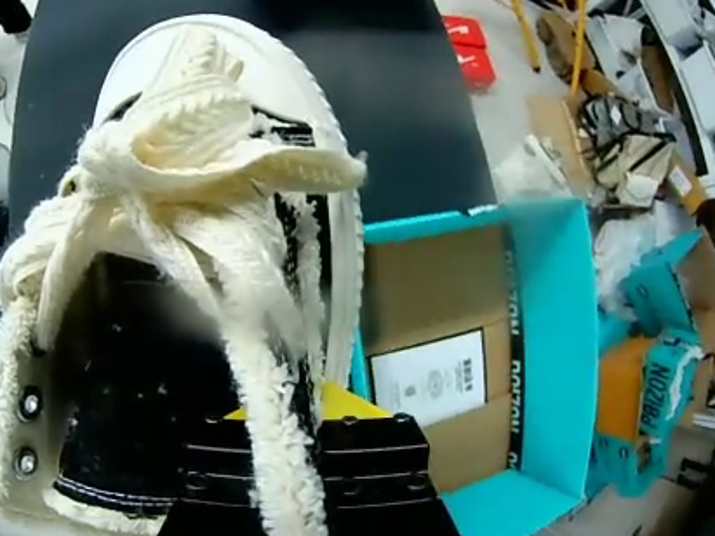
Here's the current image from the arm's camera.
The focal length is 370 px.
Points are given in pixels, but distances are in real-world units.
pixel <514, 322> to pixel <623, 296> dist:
1.280 m
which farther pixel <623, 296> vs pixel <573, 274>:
Pixel <623, 296>
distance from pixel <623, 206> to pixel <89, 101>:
1.809 m
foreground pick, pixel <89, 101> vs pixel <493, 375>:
Pixel <89, 101>
